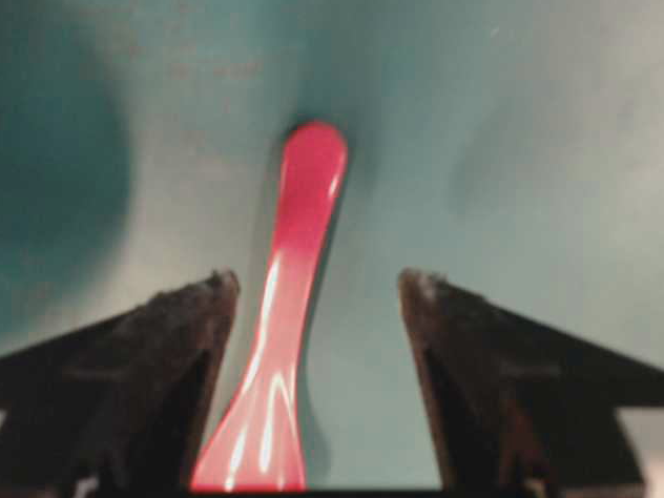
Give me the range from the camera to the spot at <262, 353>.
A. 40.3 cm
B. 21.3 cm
B
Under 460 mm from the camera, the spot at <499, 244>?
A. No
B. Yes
B
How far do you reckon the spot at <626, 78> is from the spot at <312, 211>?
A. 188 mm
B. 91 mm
B
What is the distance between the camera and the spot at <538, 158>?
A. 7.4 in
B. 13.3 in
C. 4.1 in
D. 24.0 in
A
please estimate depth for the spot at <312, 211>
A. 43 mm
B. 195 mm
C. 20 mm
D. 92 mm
B
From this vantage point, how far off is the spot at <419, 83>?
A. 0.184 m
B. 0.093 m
A
